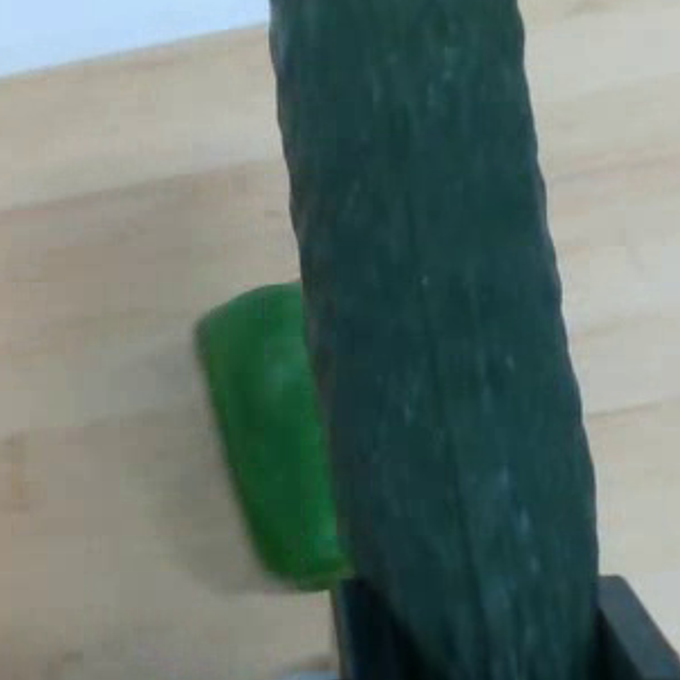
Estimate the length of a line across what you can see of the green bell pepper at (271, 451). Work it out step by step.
Physical size: about 7.5 cm
Opposite edges: (242, 294), (296, 587)
Apparent size = sqrt((296 - 242)^2 + (587 - 294)^2) = 298 px
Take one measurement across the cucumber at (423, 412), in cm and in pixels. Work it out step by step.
Physical size: about 3.3 cm
Opposite edges: (328, 428), (576, 389)
Apparent size = sqrt((576 - 328)^2 + (428 - 389)^2) = 251 px
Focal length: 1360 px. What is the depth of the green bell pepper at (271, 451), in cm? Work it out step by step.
Depth = focal length * physical size / apparent size = 1360 * 7.5 / 298 = 34.2 cm
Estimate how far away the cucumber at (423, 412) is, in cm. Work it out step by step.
Depth = focal length * physical size / apparent size = 1360 * 3.3 / 251 = 17.9 cm
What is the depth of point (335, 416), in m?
0.185
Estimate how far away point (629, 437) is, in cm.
37.1
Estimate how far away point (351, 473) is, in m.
0.183
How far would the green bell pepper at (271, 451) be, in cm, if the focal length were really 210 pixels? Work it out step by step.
Depth = focal length * physical size / apparent size = 210 * 7.5 / 298 = 5.3 cm
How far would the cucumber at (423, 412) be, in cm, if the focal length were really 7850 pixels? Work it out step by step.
Depth = focal length * physical size / apparent size = 7850 * 3.3 / 251 = 103.2 cm
